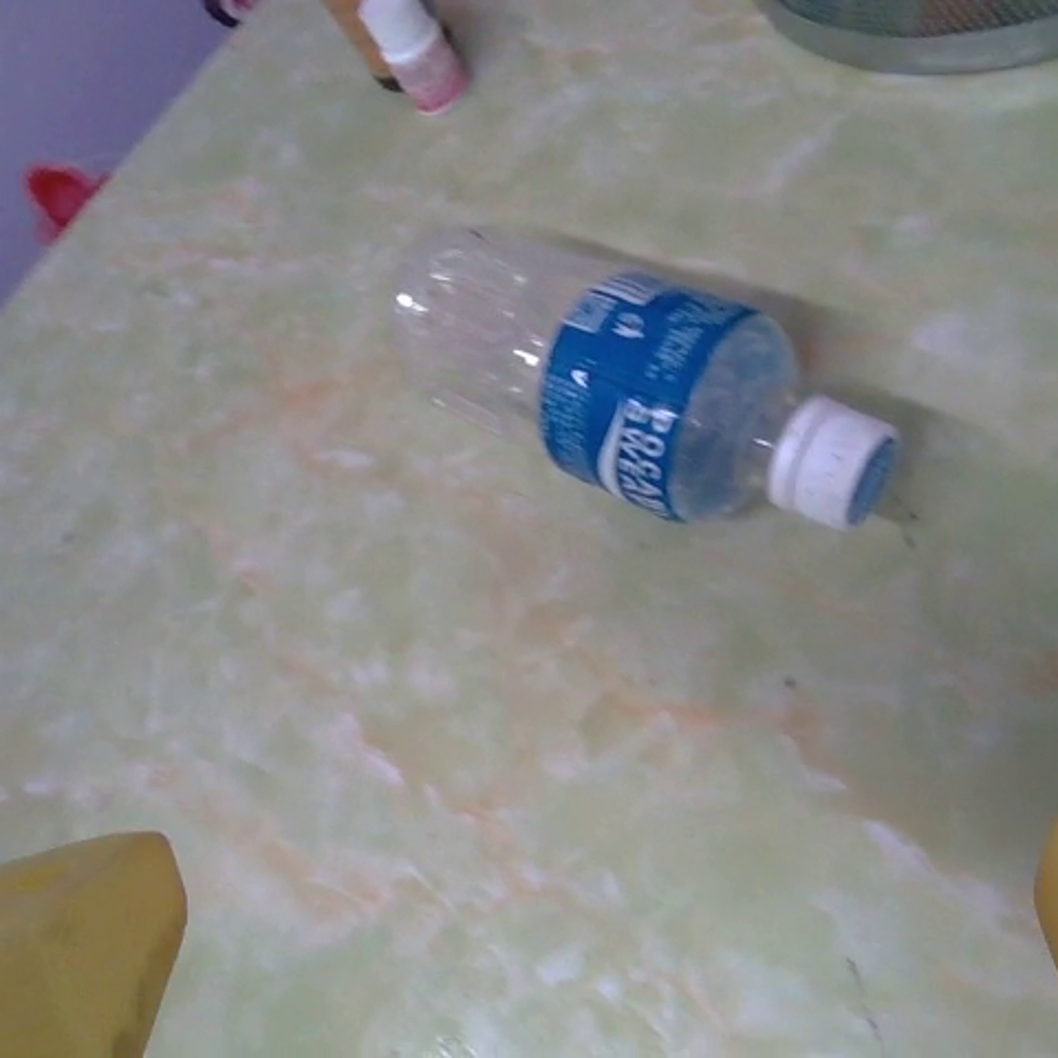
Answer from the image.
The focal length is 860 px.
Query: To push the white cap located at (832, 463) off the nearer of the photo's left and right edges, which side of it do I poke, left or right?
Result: Left
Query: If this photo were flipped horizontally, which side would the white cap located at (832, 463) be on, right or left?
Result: Left
